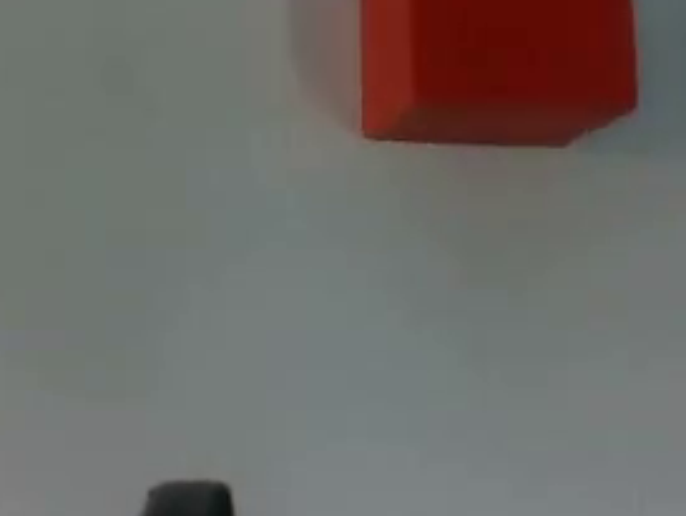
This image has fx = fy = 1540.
What distance is the surface at 395,39 from the camera at? Report lengths in m. Return JSON.
Answer: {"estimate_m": 0.331}
What's the straight distance from the surface at 433,51 over to the surface at 486,401? Report lengths in m. Return JSON.
Answer: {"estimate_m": 0.087}
Can you tell how far the surface at 1,28 is from the camera? Report lengths in m. Return JSON.
Answer: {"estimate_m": 0.351}
In this picture, how far from the camera is the surface at 76,351? Report lengths in m. Return JSON.
Answer: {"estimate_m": 0.343}
How far back from the lens is the surface at 433,51? Report lengths in m. Return JSON.
Answer: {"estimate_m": 0.321}
Give the depth of the surface at 182,303 relative to the camera. Report lengths in m. Return JSON.
Answer: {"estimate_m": 0.350}
At what distance from the camera does the surface at 292,174 appear? Report lengths in m. Return JSON.
Answer: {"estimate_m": 0.360}
Could you tell me how far apart the surface at 1,28 and the surface at 76,351 really are? Report lengths in m. Return JSON.
Answer: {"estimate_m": 0.077}
